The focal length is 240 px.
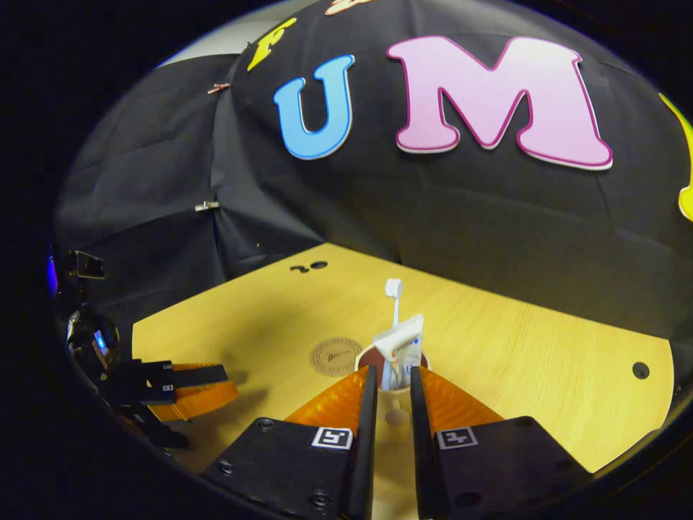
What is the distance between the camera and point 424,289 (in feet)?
1.59

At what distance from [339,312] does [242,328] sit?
0.22 m

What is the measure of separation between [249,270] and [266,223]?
260 mm

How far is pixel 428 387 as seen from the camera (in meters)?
0.10

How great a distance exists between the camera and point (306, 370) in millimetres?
323

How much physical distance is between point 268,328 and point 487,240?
0.47 m

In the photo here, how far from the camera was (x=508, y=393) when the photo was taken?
0.654 feet

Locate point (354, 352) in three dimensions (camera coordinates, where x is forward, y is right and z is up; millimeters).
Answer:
(347, 8, -168)

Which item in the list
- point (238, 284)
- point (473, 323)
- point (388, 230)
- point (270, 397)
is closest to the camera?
point (270, 397)

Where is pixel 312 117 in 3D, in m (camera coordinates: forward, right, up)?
(0.492, -0.109, 0.415)

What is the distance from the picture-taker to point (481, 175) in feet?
1.00

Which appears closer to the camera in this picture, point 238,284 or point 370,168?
point 370,168

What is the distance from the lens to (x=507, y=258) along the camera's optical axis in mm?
343

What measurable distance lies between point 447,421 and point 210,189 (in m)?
1.12

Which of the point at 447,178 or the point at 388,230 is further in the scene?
the point at 388,230

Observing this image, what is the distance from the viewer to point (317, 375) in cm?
30.9

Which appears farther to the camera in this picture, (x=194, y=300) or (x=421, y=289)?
(x=194, y=300)

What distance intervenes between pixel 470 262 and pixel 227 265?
38.14 inches

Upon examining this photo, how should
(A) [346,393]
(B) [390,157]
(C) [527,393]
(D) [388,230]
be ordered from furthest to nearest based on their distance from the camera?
(D) [388,230]
(B) [390,157]
(C) [527,393]
(A) [346,393]

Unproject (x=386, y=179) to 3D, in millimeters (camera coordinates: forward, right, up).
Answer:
(456, 78, 192)

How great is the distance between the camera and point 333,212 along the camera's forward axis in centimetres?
66.2

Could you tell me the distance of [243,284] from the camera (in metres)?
0.65

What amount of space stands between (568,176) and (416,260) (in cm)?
39.8
